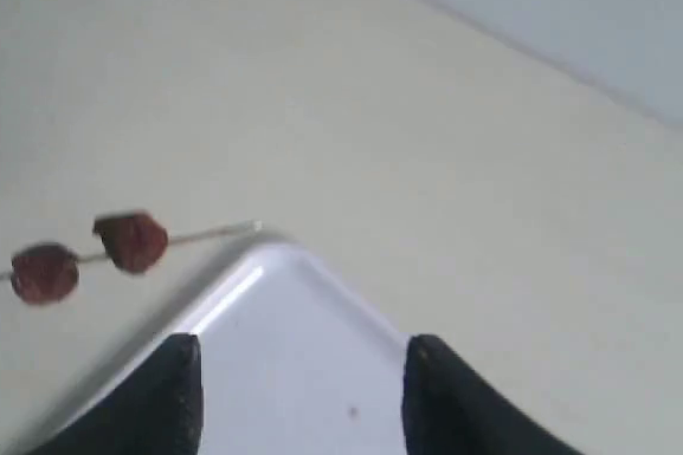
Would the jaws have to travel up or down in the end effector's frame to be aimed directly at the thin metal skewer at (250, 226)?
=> down
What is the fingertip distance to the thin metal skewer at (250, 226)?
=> ~10.2 inches
